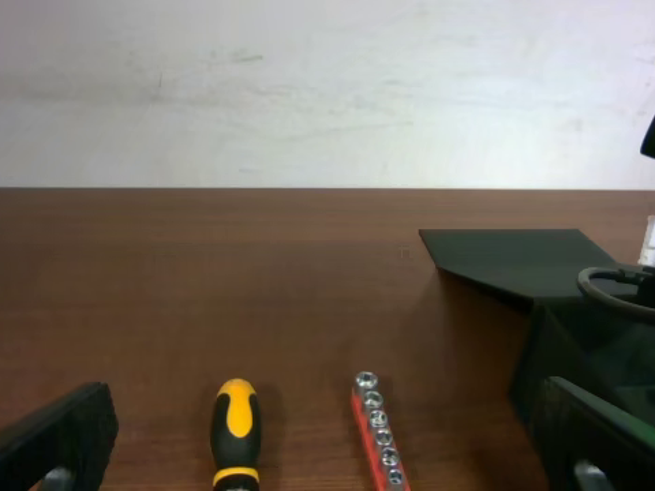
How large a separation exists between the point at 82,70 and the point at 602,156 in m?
0.70

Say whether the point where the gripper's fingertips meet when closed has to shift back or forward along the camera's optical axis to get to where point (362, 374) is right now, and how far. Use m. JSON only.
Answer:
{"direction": "forward", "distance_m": 0.204}

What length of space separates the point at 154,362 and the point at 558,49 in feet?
1.93

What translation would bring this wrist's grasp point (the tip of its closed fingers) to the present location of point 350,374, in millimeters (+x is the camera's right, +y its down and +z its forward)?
(18, 62, 234)

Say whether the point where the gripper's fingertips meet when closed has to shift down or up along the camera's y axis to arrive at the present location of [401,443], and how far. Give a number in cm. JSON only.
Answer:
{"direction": "down", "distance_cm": 9.2}

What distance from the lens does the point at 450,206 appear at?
0.59 meters

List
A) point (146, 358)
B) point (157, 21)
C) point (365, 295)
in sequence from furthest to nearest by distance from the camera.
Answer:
point (157, 21) → point (365, 295) → point (146, 358)

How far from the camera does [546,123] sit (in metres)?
0.61

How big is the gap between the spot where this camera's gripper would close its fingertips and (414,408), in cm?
23.1

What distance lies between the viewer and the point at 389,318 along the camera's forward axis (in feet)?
1.27

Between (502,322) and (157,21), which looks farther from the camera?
(157,21)

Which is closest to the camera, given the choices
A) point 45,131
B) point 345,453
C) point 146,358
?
point 345,453

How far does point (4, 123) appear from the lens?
537 millimetres

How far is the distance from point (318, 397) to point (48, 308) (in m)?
0.25

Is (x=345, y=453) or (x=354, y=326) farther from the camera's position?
(x=354, y=326)

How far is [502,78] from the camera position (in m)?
0.57

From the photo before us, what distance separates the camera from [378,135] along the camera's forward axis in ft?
1.95

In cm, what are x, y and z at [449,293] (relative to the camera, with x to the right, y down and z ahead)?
(11.7, 4.6, 42.3)

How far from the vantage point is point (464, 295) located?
421 millimetres

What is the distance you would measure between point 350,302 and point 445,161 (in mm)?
312

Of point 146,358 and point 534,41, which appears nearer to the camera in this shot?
point 146,358

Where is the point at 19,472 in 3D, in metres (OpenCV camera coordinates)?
(-0.047, 0.035, 0.067)

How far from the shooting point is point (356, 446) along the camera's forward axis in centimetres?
27.7

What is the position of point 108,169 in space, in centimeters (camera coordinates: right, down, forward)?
(-28.8, -9.9, 58.0)

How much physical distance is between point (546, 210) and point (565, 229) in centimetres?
5.4

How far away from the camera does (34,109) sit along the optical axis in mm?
533

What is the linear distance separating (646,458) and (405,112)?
0.56m
